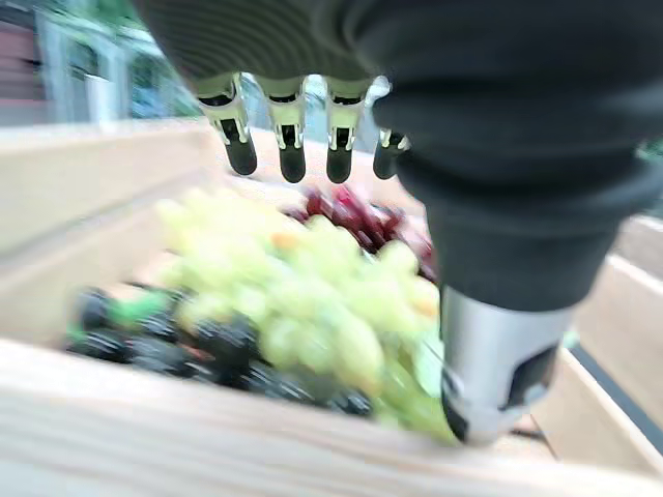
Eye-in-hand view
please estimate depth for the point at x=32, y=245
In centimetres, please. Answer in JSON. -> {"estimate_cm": 18.4}
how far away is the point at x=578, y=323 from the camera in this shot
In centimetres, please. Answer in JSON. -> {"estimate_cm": 23.9}
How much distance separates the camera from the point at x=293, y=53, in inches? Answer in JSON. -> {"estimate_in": 2.9}
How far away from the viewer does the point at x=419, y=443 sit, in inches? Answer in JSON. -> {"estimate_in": 3.3}
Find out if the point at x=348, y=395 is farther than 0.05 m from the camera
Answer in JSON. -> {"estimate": true}
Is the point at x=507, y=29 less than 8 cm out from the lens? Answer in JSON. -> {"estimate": true}
